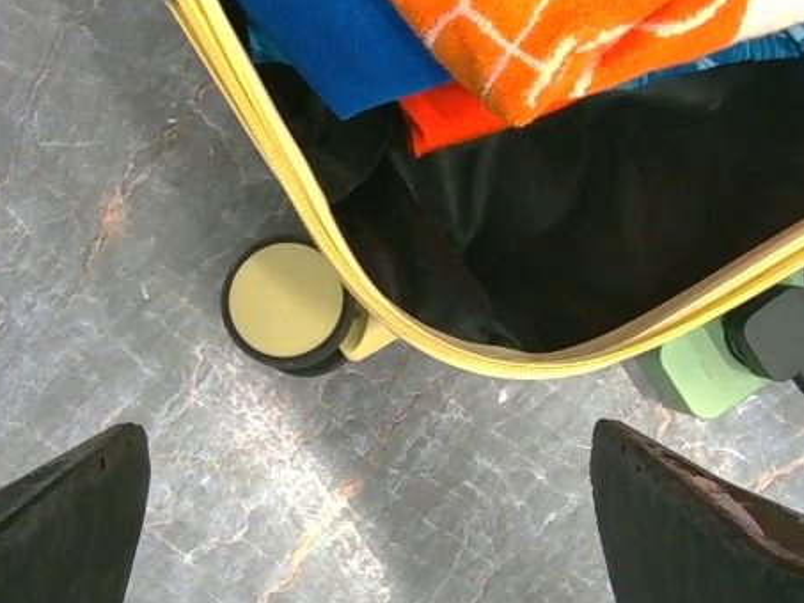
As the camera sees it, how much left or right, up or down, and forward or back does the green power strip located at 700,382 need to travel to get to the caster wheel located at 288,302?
Left by 0.182 meters, up by 0.034 meters, back by 0.041 meters
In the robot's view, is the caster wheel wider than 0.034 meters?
Yes
